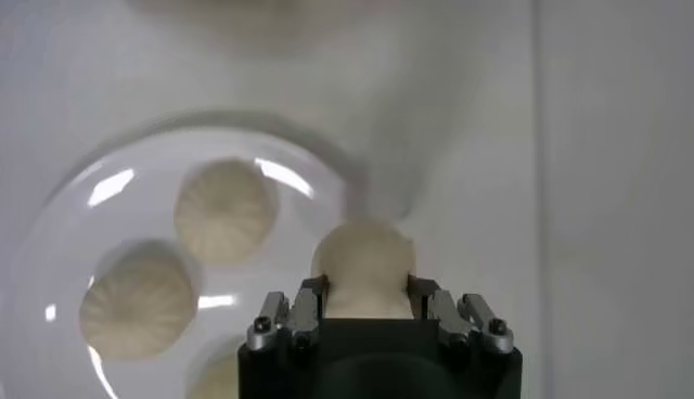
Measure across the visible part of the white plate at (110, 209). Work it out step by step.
True span: about 22.2 cm
Edges: (72, 179), (225, 342)
Span in pixels = sqrt((225 - 72)^2 + (342 - 179)^2) = 224 px
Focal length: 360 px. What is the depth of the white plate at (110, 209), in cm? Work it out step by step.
Depth = focal length * true span / span in pixels = 360 * 22.2 / 224 = 35.7 cm
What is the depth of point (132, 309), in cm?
33.8
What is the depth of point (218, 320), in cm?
36.2
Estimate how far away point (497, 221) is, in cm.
41.6
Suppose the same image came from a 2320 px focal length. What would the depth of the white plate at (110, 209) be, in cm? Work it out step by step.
Depth = focal length * true span / span in pixels = 2320 * 22.2 / 224 = 229.9 cm
